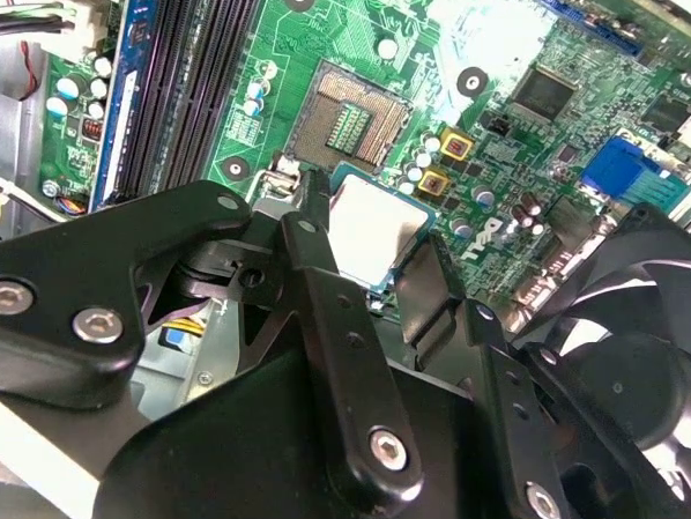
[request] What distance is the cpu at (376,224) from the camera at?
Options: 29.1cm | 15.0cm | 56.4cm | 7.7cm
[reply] 15.0cm
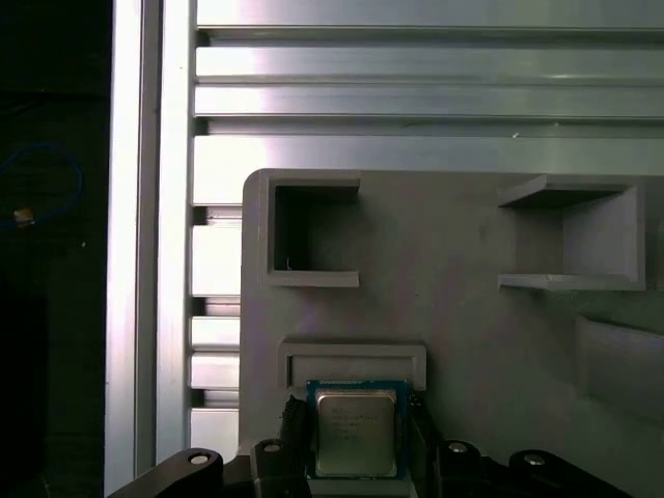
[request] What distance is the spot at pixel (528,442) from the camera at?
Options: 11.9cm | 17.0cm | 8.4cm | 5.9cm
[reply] 17.0cm
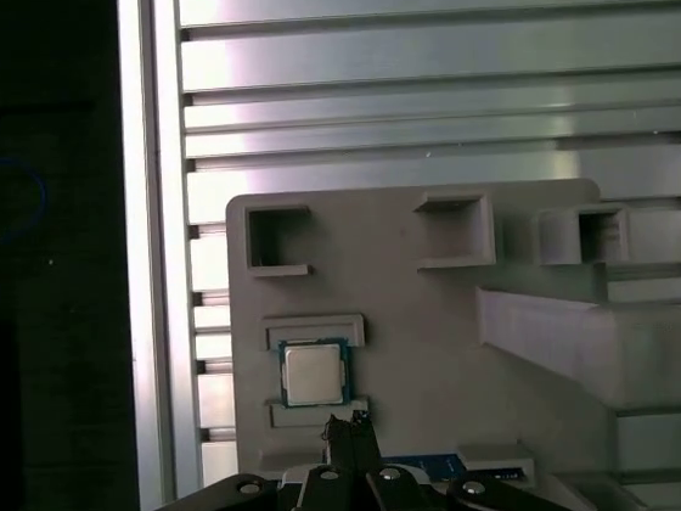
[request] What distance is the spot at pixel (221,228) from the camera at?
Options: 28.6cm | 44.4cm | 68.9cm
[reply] 28.6cm
